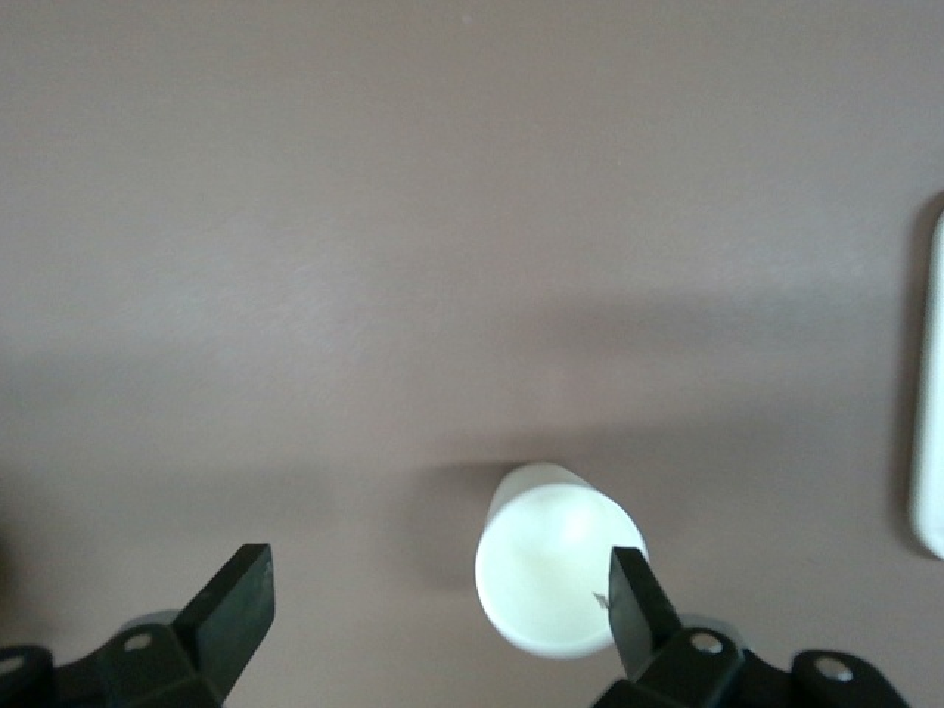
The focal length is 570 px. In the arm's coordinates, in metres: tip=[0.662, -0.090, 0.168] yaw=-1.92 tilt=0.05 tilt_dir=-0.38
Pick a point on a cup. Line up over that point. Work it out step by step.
Cup: pixel (552, 531)
Spot straight below the gripper: (459, 454)
Gap right in the image ~ 0.049 m
Gap up in the image ~ -0.036 m
Image right, in the arm's axes = (cos(yaw), sin(yaw)) = (cos(-1.92), sin(-1.92)) = (-0.342, -0.940)
Image up, in the arm's axes = (-sin(yaw), cos(yaw)) = (0.940, -0.342)
Move = gap right * image right + gap up * image up = 0.049 * (-0.342, -0.940) + (-0.036) * (0.940, -0.342) = (-0.051, -0.034) m
Target = tip + move = (0.662, -0.090) + (-0.051, -0.034) = (0.611, -0.124) m
Distance to move = sqrt((-0.051)**2 + (-0.034)**2) = 0.061 m
Lined up to begin with (within 0.02 m)? 0.061 >= 0.02, so no
